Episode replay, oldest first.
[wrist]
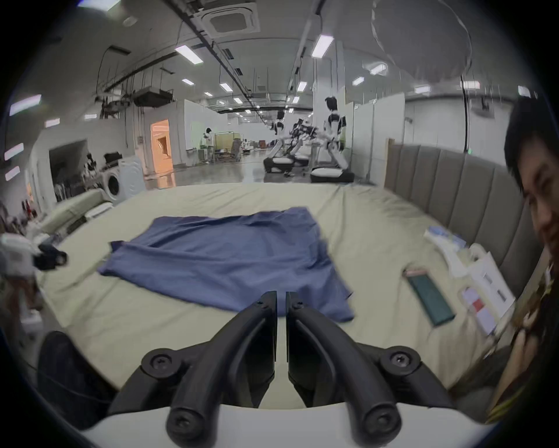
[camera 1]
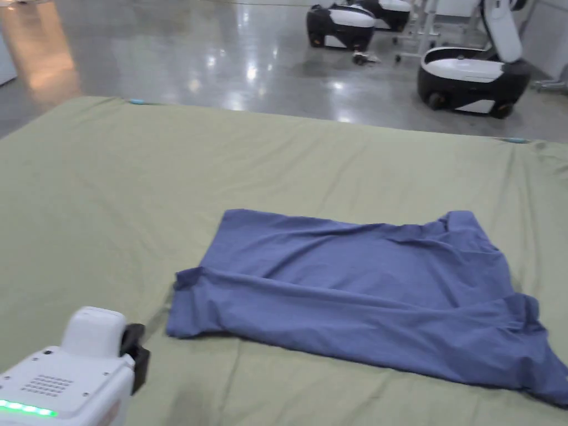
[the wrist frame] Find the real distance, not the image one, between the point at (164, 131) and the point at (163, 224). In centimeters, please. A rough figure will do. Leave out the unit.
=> 815
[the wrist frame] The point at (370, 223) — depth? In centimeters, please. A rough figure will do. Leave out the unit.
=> 54
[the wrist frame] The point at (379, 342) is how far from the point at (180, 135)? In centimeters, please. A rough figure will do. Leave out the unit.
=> 815
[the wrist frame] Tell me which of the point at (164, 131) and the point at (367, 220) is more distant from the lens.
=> point at (164, 131)
